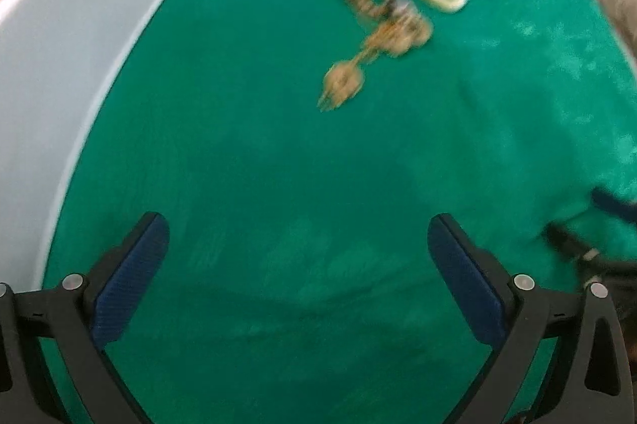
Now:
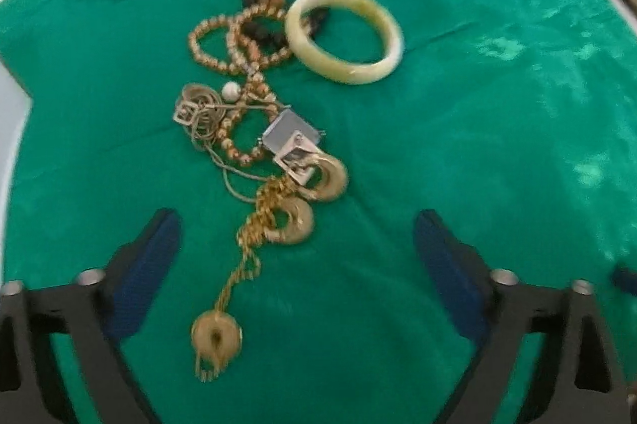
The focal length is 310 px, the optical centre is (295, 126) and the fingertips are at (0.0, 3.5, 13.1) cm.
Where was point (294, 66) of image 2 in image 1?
out of view
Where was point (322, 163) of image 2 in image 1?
[418, 23]
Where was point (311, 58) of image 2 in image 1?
out of view
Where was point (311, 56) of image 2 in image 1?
out of view
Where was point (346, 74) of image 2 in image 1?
out of view
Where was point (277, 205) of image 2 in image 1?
[390, 34]
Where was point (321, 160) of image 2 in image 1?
[418, 21]
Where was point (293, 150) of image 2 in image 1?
[403, 12]
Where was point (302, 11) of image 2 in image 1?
out of view
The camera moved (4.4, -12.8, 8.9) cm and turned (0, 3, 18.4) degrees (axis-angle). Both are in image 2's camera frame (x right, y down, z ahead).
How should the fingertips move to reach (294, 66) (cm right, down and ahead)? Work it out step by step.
In image 1: out of view, so can't triangulate
Depth ≈ 19.2 cm
Right of the camera = (x − centre x) × depth / focal length = (294 − 295) × 19.2 / 310 = -0.1 cm
Down from the camera = (y − centre y) × depth / focal length = (66 − 126) × 19.2 / 310 = -3.7 cm
From the fingertips = (right, down, depth) − fingertips = (-0.1, -3.7, 19.2) − (0.0, 3.5, 13.1) = (-0.1, -7.2, 6.1) cm
If I closed now, would that point be between the fingertips? no
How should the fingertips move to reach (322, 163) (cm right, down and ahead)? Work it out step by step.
In image 1: (418, 23)
Lens distortion: too large to triangulate
Depth ≈ 14.6 cm
Right of the camera = (x − centre x) × depth / focal length = (322 − 295) × 14.6 / 310 = 1.3 cm
Down from the camera = (y − centre y) × depth / focal length = (163 − 126) × 14.6 / 310 = 1.7 cm
From the fingertips = (right, down, depth) − fingertips = (1.3, 1.7, 14.6) − (0.0, 3.5, 13.1) = (1.3, -1.8, 1.5) cm
If I closed now, would that point be between the fingertips? no
